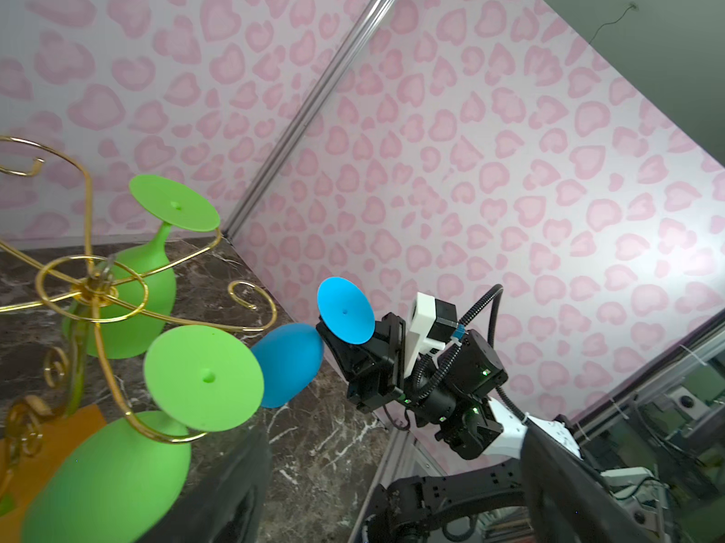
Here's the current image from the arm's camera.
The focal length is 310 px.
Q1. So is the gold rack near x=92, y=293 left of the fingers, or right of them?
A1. left

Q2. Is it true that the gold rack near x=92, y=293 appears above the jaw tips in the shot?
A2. yes

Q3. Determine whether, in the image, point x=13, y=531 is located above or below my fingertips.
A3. below

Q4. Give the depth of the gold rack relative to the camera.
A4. 206 mm

